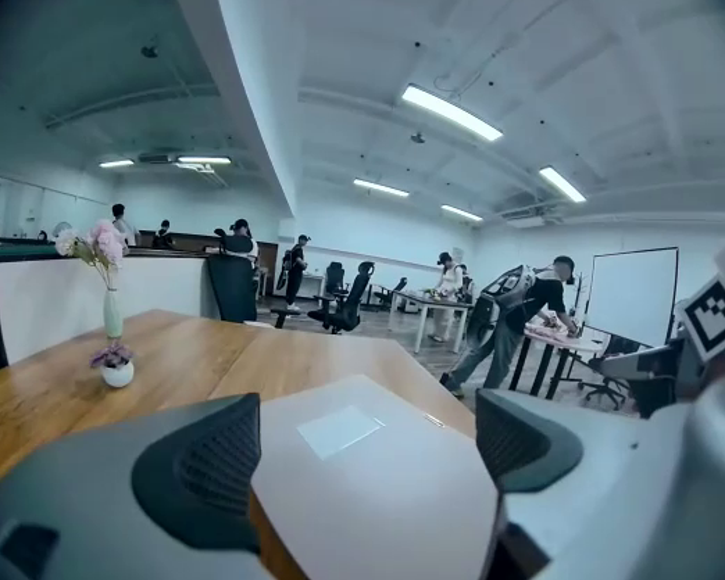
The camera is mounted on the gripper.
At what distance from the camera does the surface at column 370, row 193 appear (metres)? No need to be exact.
4.98
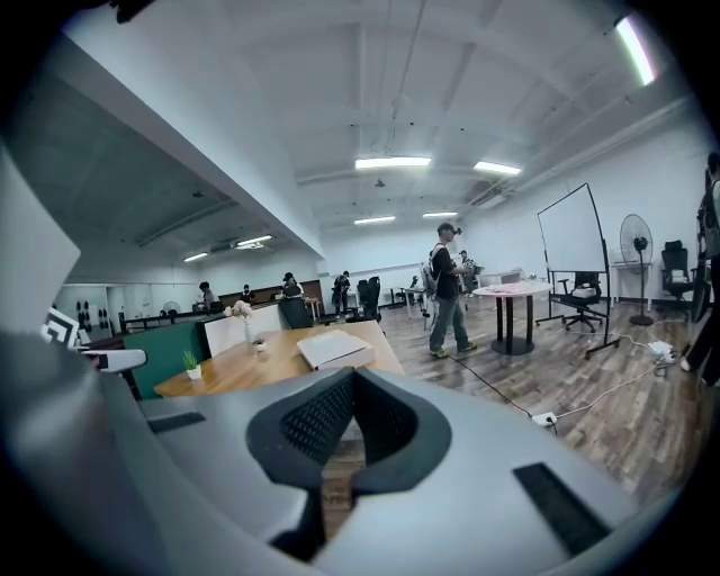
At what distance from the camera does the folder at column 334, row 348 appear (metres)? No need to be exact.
0.65
